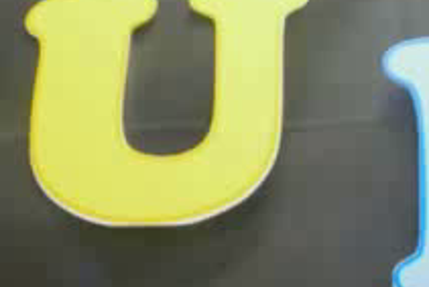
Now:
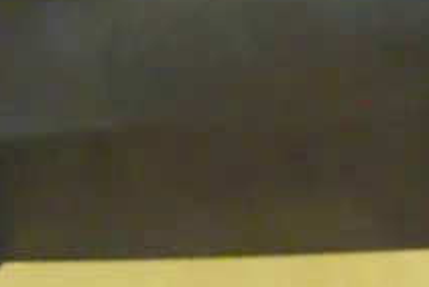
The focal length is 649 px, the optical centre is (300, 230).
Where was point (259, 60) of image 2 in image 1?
out of view
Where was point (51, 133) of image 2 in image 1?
out of view
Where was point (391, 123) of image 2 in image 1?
out of view
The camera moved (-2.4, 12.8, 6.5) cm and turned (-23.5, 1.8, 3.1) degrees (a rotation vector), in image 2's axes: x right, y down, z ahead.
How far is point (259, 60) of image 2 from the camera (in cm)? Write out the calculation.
Same point in image 1: out of view, so can't triangulate
Depth by eye ≈ 66.9 cm
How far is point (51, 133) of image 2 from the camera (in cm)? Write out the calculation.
Same point in image 1: out of view, so can't triangulate
Depth by eye ≈ 69.8 cm
